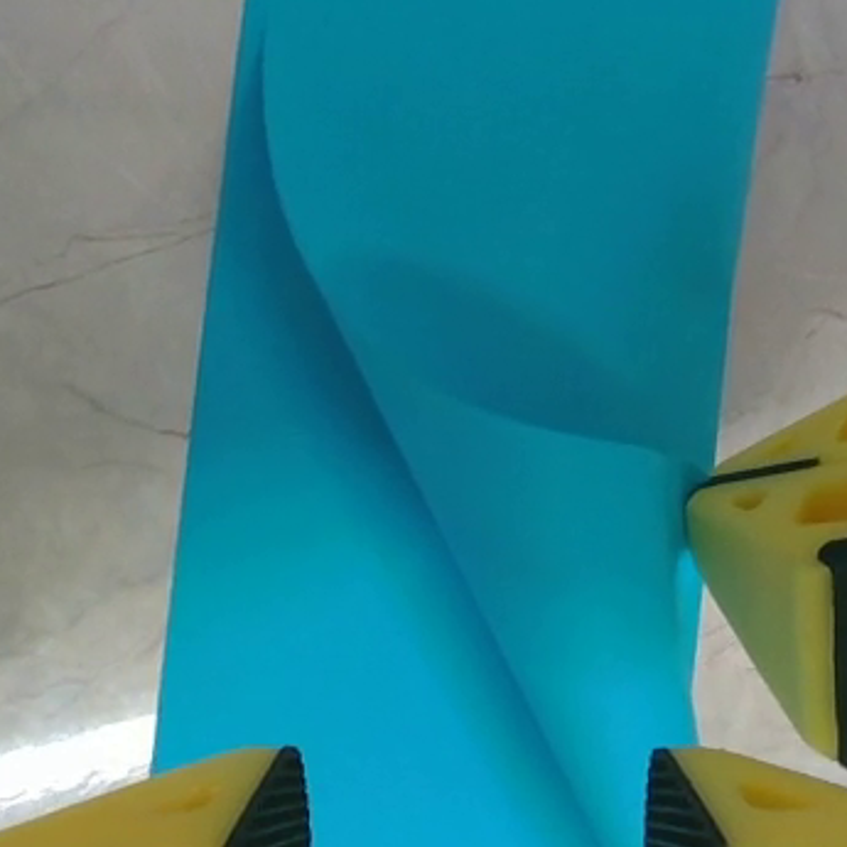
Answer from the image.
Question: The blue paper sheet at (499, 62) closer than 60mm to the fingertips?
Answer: no

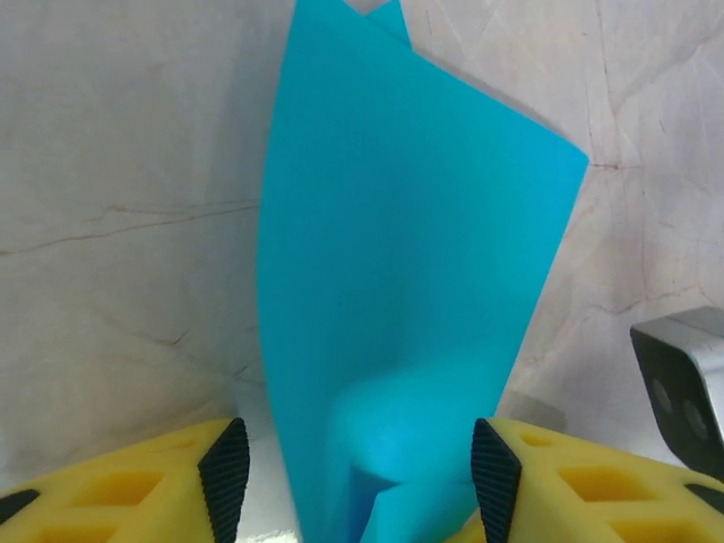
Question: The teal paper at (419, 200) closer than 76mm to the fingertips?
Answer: yes

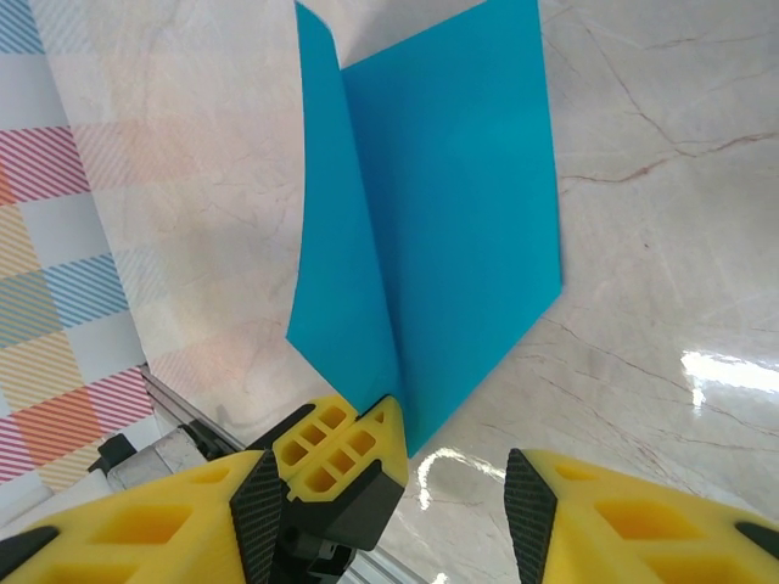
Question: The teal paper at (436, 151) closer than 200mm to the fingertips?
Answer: yes

